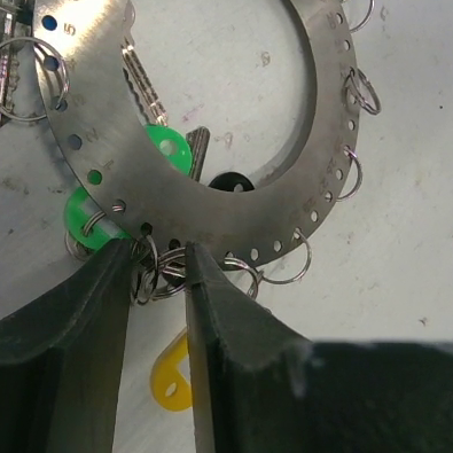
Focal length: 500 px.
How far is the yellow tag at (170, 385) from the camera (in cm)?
17.7
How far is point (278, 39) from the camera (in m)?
0.196
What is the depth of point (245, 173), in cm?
18.8
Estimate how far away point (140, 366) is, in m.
0.166
